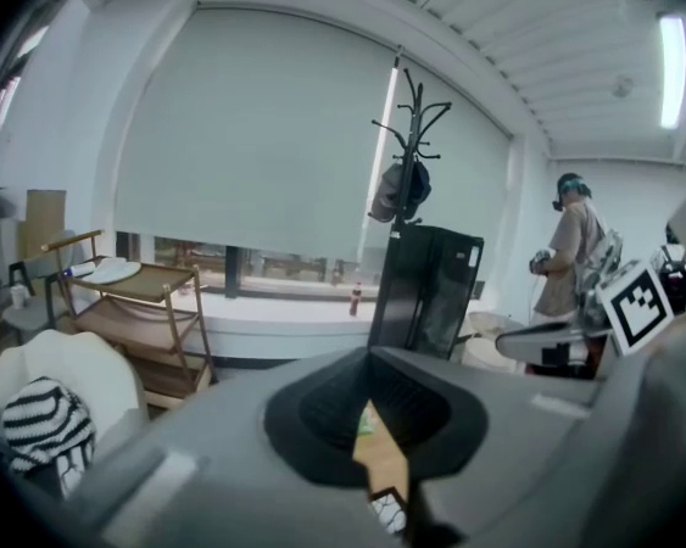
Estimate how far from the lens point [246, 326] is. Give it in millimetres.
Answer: Approximately 928 millimetres
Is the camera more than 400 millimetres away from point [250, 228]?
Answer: Yes
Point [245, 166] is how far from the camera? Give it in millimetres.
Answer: Approximately 836 millimetres
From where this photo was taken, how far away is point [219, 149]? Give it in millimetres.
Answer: Approximately 762 millimetres
